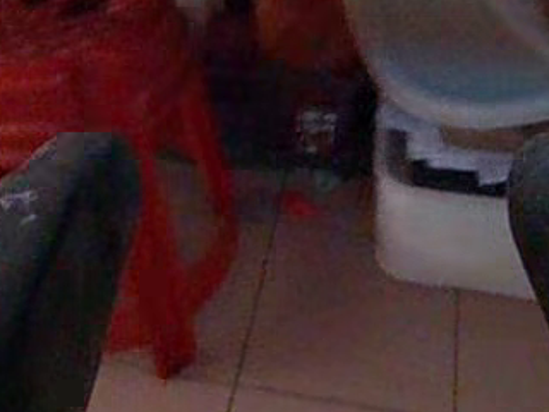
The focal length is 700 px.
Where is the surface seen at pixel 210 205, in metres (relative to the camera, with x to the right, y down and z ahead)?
(-0.090, -0.002, 0.998)

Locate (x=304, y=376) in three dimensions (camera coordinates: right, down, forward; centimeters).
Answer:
(3.9, 21.5, 90.8)

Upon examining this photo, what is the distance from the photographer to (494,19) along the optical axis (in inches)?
35.17

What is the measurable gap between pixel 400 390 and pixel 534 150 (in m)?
0.84

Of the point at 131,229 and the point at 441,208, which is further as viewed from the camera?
the point at 441,208

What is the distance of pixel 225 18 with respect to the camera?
0.98 m

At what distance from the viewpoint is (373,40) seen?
0.85 metres

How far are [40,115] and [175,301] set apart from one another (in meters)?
0.30

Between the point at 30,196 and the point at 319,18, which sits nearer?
the point at 30,196

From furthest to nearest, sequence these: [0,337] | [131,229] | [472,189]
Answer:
[472,189] > [131,229] > [0,337]

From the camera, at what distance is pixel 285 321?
3.135 ft

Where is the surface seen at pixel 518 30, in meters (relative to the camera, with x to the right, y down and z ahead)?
(0.315, -0.225, 0.869)

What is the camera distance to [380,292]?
0.99 metres

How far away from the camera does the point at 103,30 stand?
2.098 ft

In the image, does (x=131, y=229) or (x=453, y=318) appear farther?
(x=453, y=318)

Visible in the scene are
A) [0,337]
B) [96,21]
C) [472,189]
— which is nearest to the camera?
[0,337]

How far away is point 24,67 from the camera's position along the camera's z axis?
0.61 m

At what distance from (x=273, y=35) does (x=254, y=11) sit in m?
0.04

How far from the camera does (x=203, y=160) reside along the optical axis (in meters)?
0.89

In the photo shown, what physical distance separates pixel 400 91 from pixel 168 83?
276mm

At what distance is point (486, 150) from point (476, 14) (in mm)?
195

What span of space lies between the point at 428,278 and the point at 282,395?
252mm

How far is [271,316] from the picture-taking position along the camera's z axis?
0.96 meters
